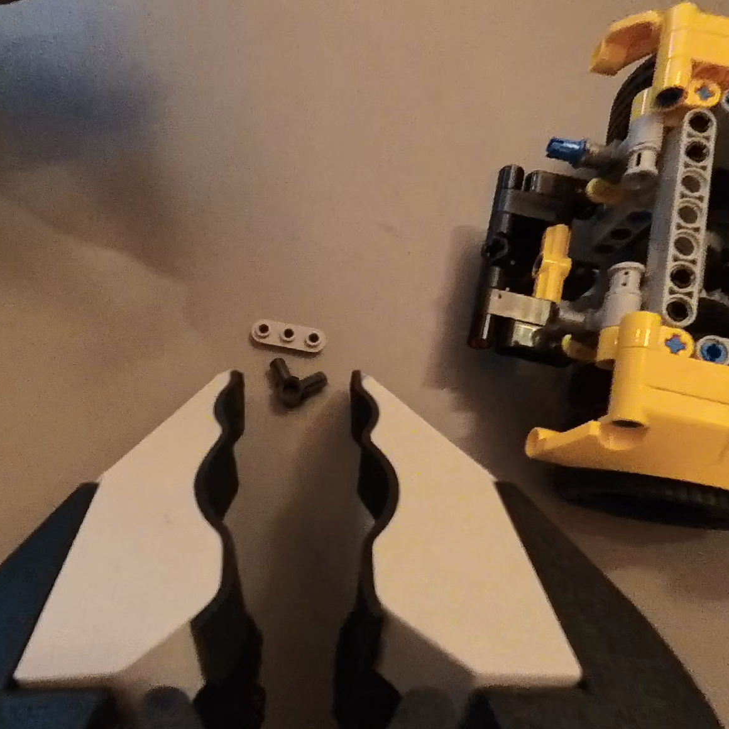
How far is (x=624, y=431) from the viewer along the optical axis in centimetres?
11.5

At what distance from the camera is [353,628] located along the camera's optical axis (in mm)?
136

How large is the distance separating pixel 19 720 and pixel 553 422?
0.151 m

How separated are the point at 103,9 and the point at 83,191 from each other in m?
0.077

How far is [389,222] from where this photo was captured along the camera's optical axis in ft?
0.594

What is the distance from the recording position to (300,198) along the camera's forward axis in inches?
7.13

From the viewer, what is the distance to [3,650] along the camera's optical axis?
56mm

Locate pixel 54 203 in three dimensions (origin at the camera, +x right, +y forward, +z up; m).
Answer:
(-0.108, 0.172, 0.055)

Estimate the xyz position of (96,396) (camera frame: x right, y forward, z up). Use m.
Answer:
(-0.086, 0.152, -0.010)

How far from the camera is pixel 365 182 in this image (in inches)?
7.28

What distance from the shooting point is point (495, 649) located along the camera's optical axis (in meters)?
0.064

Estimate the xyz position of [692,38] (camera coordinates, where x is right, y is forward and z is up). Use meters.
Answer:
(0.074, 0.140, 0.074)

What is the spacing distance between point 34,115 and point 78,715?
0.671 feet

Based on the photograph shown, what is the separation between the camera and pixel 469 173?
0.190 metres

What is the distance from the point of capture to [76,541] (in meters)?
0.073
